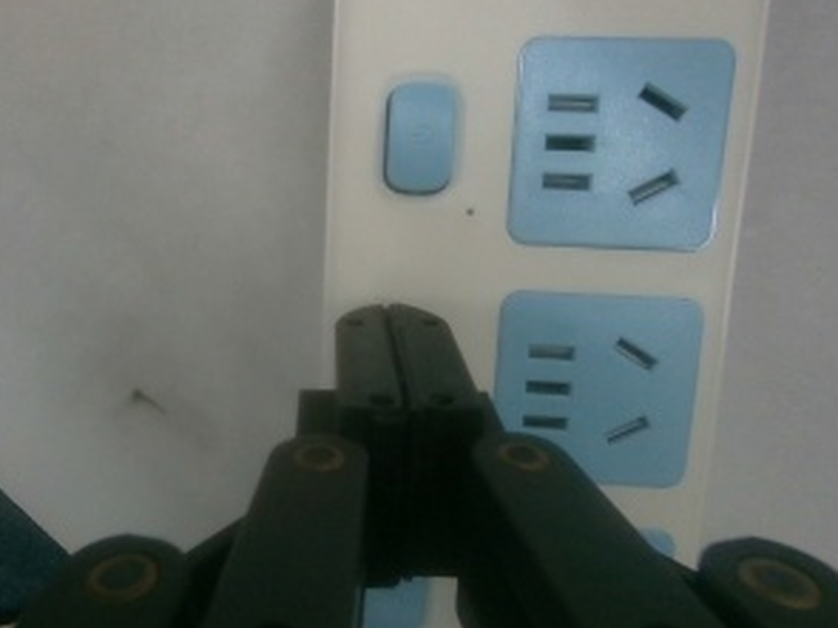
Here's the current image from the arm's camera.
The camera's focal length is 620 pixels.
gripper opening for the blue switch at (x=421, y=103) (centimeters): 1.1
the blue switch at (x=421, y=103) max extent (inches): 0.7
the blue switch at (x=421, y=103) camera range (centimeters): 10.4
